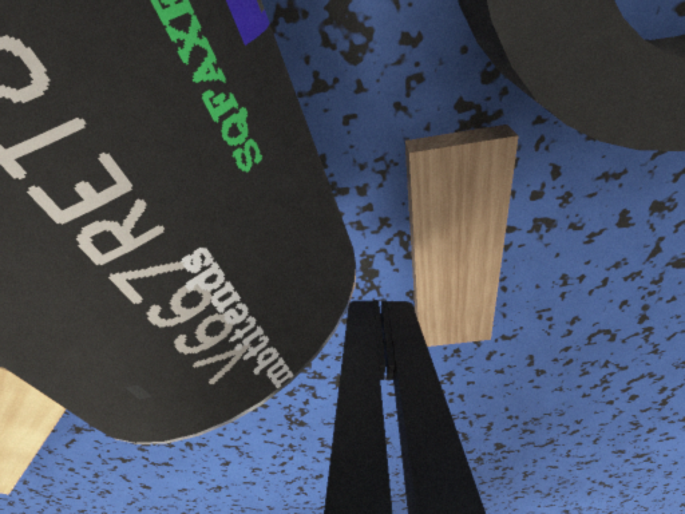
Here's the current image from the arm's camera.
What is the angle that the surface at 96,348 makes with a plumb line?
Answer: About 82°.
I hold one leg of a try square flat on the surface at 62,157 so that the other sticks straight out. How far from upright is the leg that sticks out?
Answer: About 32°.
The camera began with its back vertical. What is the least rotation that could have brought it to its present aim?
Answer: About 51°.
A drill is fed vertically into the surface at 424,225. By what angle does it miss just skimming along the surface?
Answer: About 90°.
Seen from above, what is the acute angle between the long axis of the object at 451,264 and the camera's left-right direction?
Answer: About 81°.
